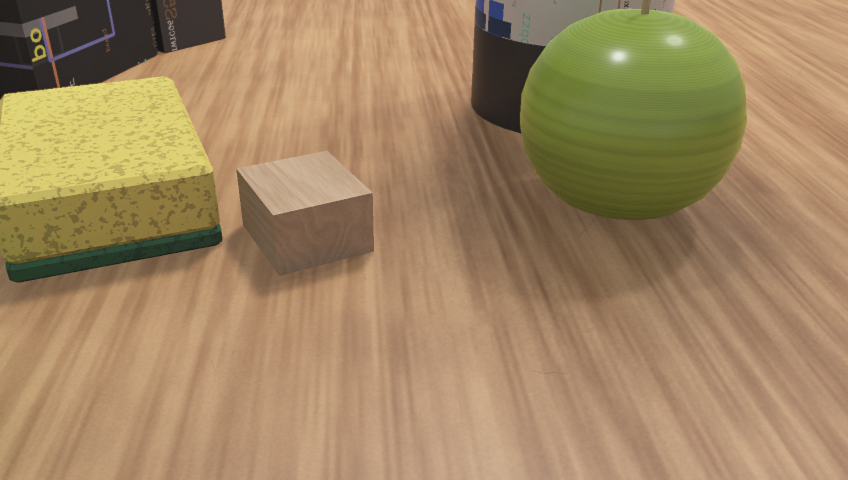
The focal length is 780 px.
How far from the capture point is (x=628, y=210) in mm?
251

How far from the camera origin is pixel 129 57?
0.413 m

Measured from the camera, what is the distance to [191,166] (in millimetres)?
242

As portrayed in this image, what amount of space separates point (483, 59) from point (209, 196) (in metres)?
0.154

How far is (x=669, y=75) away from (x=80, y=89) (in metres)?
0.219

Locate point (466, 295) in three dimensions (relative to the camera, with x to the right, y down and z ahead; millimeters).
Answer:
(13, 17, 232)

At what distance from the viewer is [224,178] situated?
30.0 cm

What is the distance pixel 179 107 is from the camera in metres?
0.286

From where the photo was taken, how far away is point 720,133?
23.7 centimetres

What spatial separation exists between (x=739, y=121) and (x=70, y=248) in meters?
0.210

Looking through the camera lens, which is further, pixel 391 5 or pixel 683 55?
pixel 391 5

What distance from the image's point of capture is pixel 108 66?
0.398 m

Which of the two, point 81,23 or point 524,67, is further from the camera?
point 81,23

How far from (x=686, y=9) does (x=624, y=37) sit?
346 millimetres

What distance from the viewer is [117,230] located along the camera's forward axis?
23.9cm

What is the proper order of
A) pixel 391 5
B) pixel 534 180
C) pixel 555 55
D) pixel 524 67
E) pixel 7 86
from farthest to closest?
1. pixel 391 5
2. pixel 7 86
3. pixel 524 67
4. pixel 534 180
5. pixel 555 55

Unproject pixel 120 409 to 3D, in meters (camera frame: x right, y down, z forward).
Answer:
(-0.073, 0.041, 0.188)
